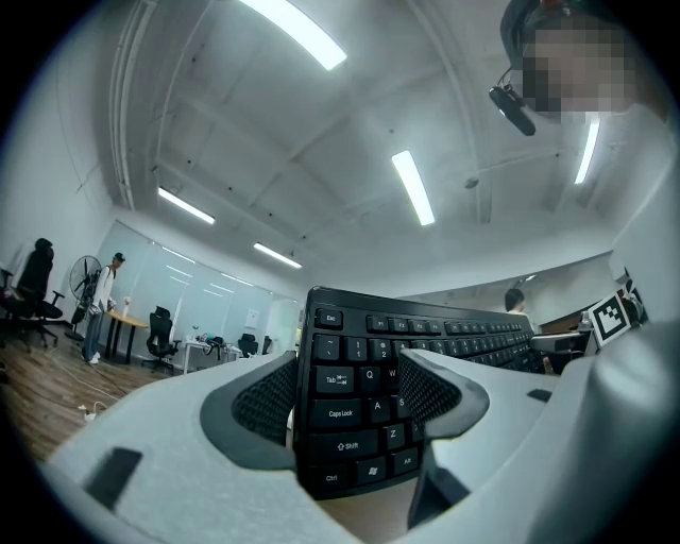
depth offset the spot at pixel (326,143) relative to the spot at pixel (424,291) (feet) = -2.8
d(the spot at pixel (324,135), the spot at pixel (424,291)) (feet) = 10.4
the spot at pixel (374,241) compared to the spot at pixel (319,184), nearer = spot at pixel (319,184)
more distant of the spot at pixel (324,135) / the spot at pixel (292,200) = spot at pixel (292,200)
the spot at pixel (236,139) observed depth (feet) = 6.1
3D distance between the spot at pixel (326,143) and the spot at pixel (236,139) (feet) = 5.0
